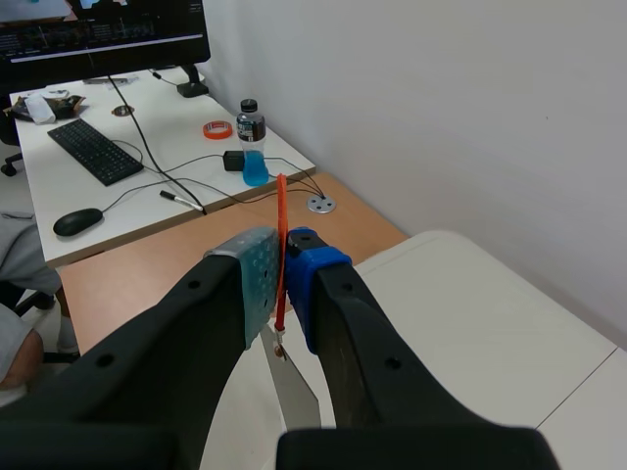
Comparing point (x=182, y=53) and point (x=320, y=274), the more distant object is point (x=182, y=53).
Comparing point (x=90, y=179) and point (x=599, y=119), the more distant object is point (x=90, y=179).
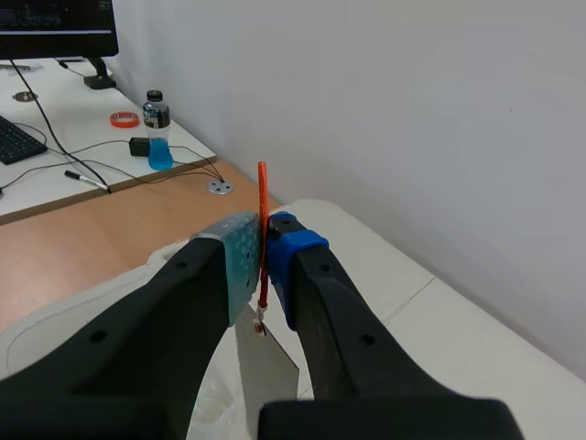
Comparing the drink bottle at (x=157, y=128) and point (x=55, y=82), the more distant object is point (x=55, y=82).
Comparing point (x=410, y=76) and point (x=539, y=123), the more distant object is point (x=410, y=76).
